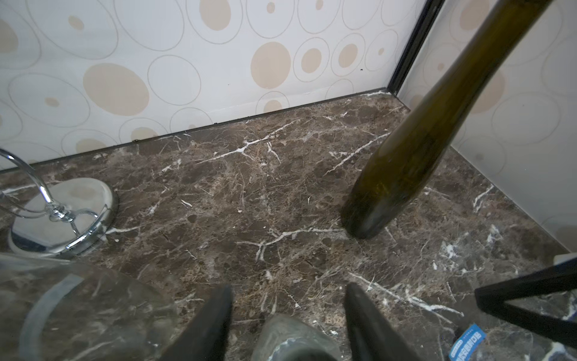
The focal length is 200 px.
To aim at the blue label, where should the TCP go, across and up or down in centimetres? -> right 25.3cm and down 22.8cm
How far are you from the corked dark green bottle? Measure from the fingertips. Measure in centimetres. -> 20.0cm
How far forward along the tool axis does the blue label sit relative to the gripper's fingertips in centimetres? -> 9.1cm
